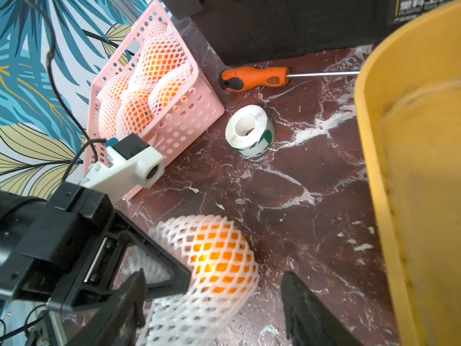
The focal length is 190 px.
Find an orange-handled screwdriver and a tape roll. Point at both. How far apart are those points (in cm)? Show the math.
Orange-handled screwdriver: pixel (254, 78), depth ≈ 25.7 cm
Tape roll: pixel (249, 130), depth ≈ 23.3 cm
Difference in the image plane ≈ 6.9 cm
Depth difference = 25.7 − 23.3 = 2.4 cm
Total distance = √(difference in the image plane² + depth difference²) = √(6.9² + 2.4²) = 7.3 cm
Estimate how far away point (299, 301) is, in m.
0.077
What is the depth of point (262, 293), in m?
0.186
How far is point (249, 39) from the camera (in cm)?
25.1
